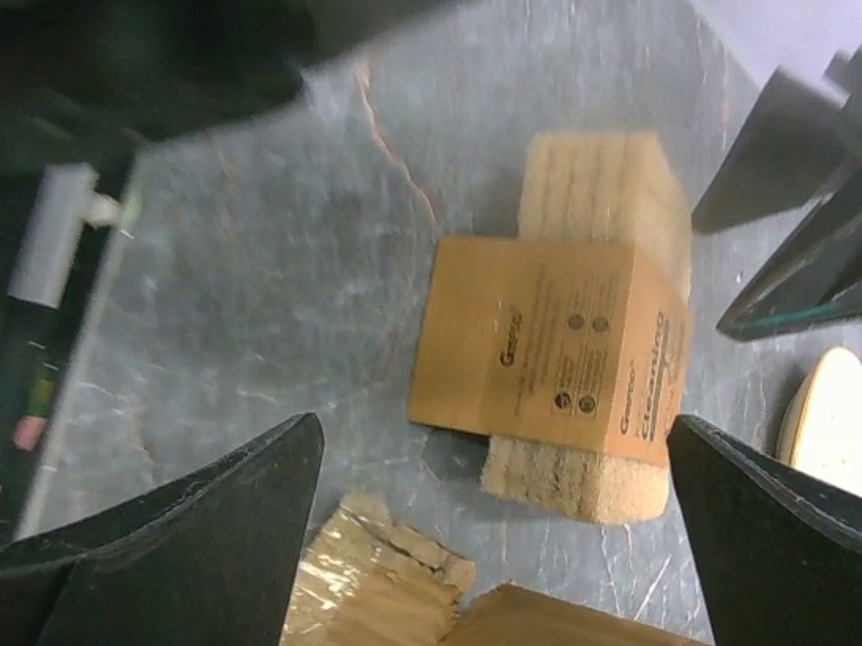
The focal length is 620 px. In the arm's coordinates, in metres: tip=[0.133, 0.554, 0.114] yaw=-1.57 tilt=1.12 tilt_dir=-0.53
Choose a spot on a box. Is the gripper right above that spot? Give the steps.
Box: pixel (556, 341)
Spot straight below the gripper: (300, 412)
Error right in the picture ≈ 0.071 m
Error up in the picture ≈ 0.024 m
Picture right, in the arm's axes = (cos(yaw), sin(yaw)) = (cos(-1.57), sin(-1.57)) = (0.001, -1.000)
Picture up, in the arm's axes = (-sin(yaw), cos(yaw)) = (1.000, 0.001)
Move = error right × picture right + error up × picture up = 0.071 × (0.001, -1.000) + 0.024 × (1.000, 0.001) = (0.024, -0.071) m
New position = tip + move = (0.133, 0.554) + (0.024, -0.071) = (0.157, 0.483) m
Distance to move = √(0.024² + (-0.071)²) = 0.075 m
Lined up (within 0.02 m)? 0.075 ≥ 0.02, so no
